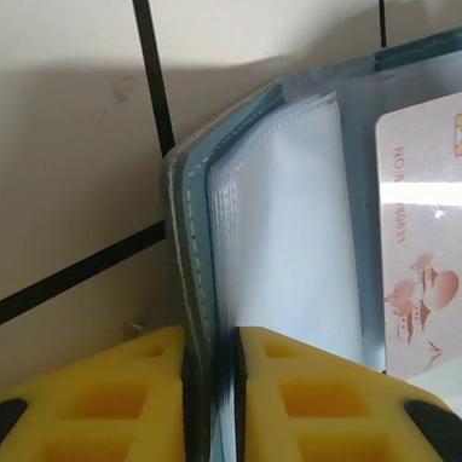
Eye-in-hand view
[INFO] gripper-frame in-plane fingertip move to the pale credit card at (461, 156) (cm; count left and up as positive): -6.4, 2.1
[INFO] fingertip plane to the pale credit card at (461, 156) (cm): 4.4
